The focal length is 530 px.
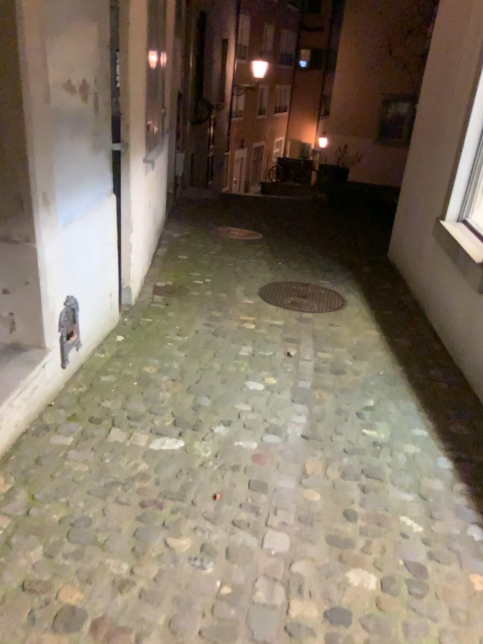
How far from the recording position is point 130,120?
3146 millimetres

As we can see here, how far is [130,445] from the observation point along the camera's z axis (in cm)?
213

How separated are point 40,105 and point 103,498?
145cm

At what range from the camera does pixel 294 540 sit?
5.68ft

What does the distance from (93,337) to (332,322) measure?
1681 millimetres

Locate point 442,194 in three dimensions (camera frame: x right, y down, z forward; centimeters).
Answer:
(149, -90, 392)

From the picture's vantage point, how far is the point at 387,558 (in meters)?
1.69

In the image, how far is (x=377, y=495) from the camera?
198 centimetres

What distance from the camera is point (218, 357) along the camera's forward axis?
301 centimetres

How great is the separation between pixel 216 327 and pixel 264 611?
6.92 ft

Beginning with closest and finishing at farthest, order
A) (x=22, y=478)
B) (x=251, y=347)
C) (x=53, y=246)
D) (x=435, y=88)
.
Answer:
(x=22, y=478)
(x=53, y=246)
(x=251, y=347)
(x=435, y=88)

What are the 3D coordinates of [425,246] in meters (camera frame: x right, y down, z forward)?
(1.41, -0.52, 4.05)

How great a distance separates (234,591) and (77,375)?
4.71 feet

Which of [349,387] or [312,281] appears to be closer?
[349,387]

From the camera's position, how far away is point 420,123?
4.37 m

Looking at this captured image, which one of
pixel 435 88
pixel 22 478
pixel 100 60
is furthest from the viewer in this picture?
pixel 435 88

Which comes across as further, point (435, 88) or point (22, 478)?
point (435, 88)

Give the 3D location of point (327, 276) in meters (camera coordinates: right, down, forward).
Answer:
(0.78, -0.34, 4.77)

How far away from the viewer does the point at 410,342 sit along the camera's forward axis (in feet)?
11.5

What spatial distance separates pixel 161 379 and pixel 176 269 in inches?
77.4

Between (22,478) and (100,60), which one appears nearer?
(22,478)

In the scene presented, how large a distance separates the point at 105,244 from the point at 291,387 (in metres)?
1.27

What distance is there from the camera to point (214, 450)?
2.17 meters
